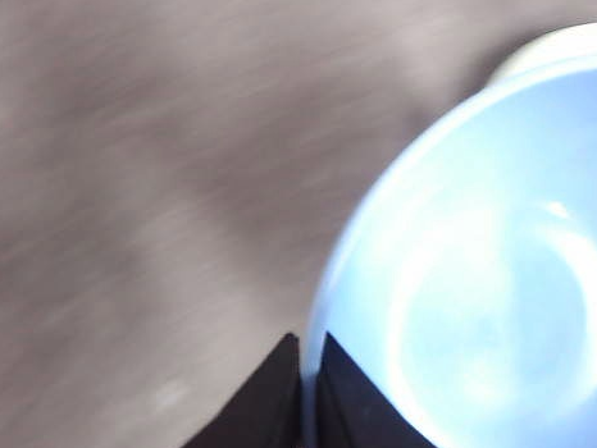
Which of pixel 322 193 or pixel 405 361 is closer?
pixel 405 361

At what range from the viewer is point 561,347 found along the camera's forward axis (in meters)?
0.163

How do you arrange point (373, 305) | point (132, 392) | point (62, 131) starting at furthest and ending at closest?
point (62, 131)
point (132, 392)
point (373, 305)

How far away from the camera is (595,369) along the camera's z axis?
162 mm

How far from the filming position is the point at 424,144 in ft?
0.364

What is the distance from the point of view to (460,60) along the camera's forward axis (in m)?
0.349

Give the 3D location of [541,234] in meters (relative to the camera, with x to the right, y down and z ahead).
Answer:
(0.067, 0.003, 0.159)

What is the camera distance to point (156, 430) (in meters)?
0.266

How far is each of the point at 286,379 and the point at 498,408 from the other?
0.088 meters

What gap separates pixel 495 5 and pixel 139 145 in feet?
0.776

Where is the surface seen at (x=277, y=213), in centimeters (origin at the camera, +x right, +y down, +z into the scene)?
(-1.1, -0.6, 30.3)

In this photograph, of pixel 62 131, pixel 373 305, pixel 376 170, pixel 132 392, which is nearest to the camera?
pixel 373 305

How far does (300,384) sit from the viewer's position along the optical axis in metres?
0.106

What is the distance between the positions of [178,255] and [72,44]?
125mm

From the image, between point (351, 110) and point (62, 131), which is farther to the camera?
point (351, 110)

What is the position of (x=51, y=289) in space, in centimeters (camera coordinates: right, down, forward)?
(-11.4, 3.1, 27.4)

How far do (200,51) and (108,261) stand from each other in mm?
124

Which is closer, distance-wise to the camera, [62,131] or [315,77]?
[62,131]

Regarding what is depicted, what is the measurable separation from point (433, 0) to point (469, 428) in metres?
0.277

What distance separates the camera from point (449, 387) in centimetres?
16.0

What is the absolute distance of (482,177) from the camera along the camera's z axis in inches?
5.81

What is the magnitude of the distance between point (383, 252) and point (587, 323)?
0.205 ft

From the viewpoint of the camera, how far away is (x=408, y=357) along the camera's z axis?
158 mm
